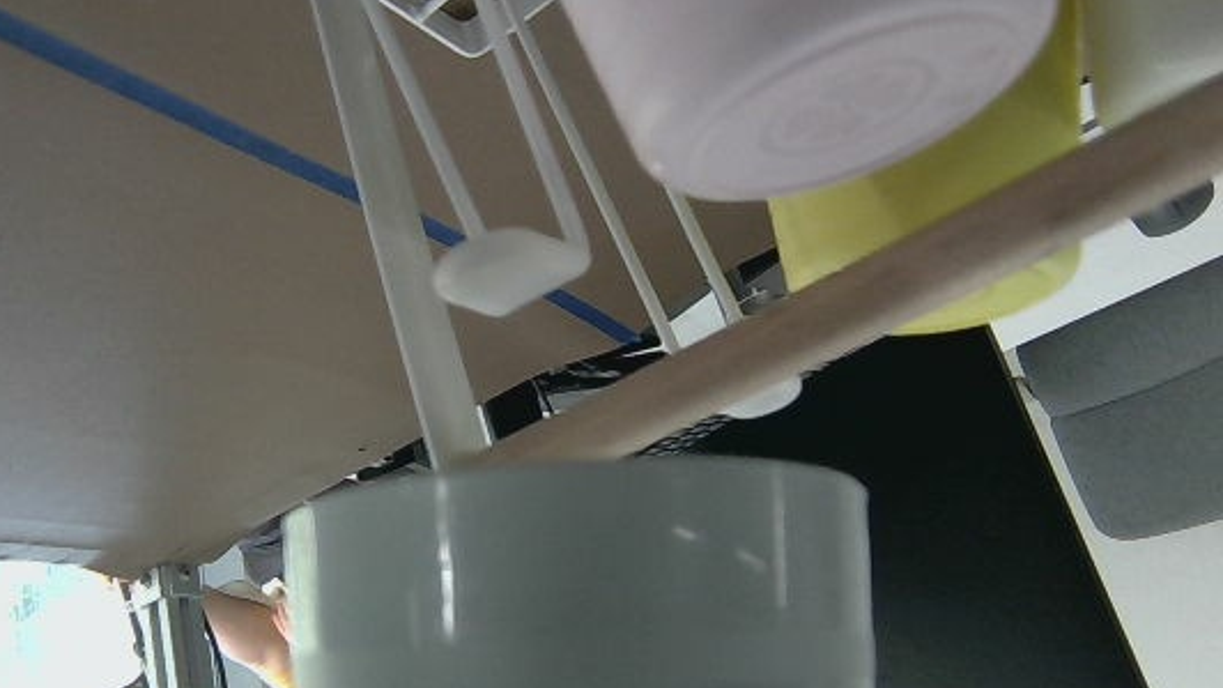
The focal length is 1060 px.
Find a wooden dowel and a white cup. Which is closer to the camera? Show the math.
Wooden dowel: at (1159, 153), depth ≈ 15.3 cm
White cup: at (587, 682), depth ≈ 9.3 cm
Compare the depths: 9.3 < 15.3
Closer to the camera: white cup
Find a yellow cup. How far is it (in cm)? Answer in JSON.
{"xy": [826, 226], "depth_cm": 22.2}
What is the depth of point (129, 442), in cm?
56.3
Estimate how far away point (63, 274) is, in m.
0.412
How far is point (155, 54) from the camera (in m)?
0.322
